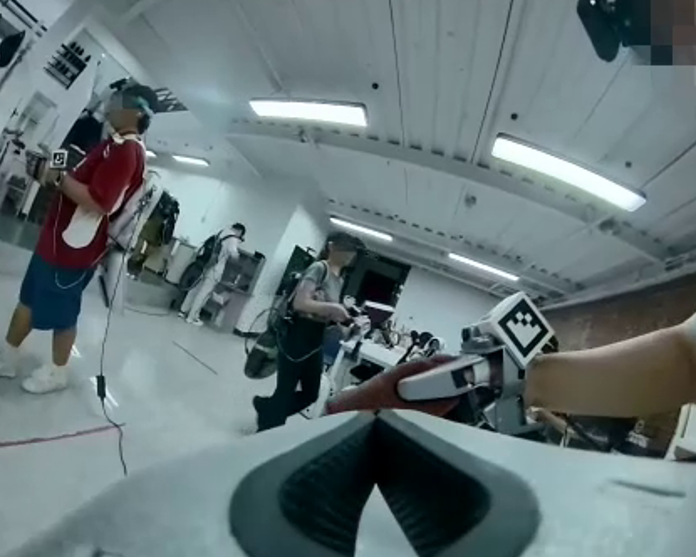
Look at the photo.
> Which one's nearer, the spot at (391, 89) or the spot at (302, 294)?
the spot at (302, 294)
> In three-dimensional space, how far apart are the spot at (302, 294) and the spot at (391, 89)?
1.87 metres
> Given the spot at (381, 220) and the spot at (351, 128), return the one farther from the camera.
the spot at (381, 220)
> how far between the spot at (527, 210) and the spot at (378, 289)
2.74 metres
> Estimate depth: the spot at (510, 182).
2.16 metres
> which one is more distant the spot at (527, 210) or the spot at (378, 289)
the spot at (378, 289)
